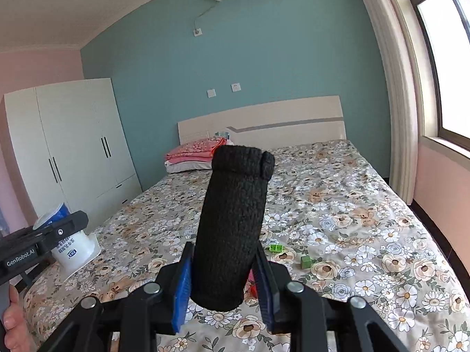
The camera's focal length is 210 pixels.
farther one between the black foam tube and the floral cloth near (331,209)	the floral cloth
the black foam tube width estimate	3.0 cm
